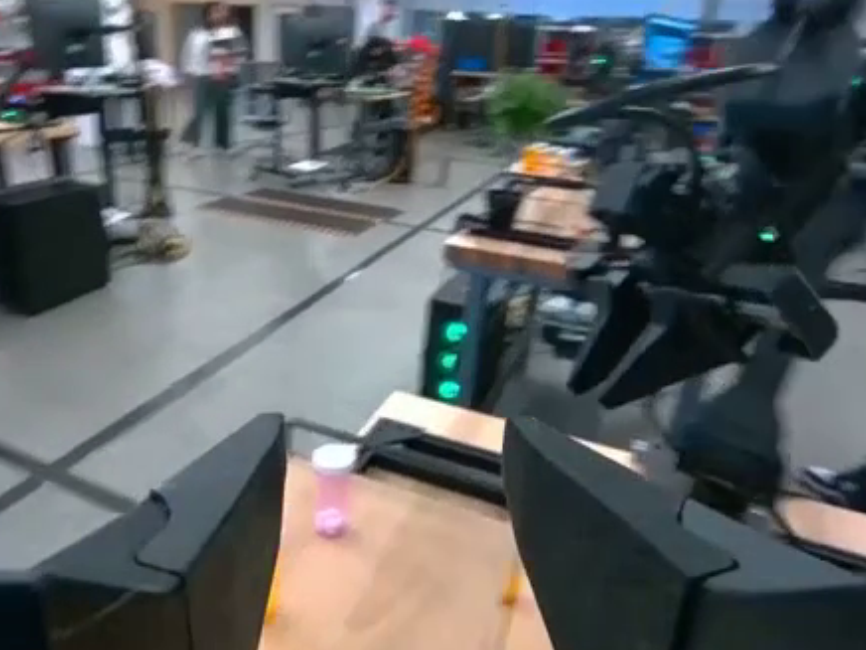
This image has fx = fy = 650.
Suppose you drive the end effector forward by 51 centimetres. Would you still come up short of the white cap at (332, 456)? No.
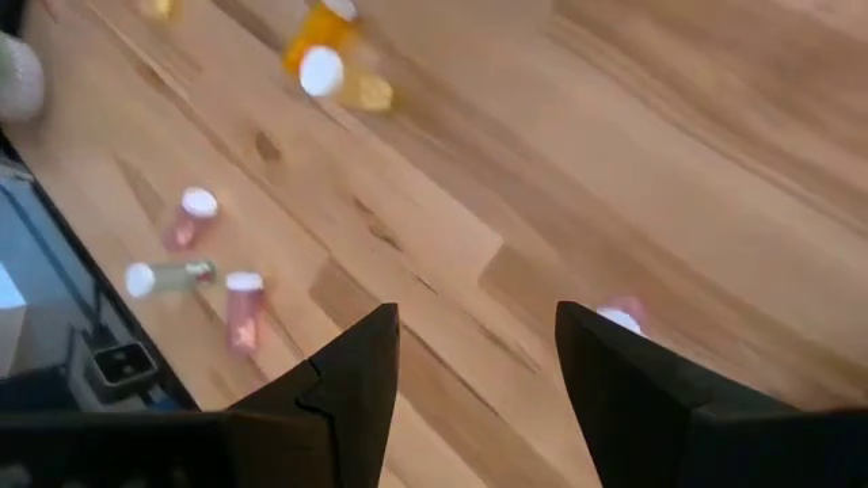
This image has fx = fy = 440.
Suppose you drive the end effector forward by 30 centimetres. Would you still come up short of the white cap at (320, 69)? No.
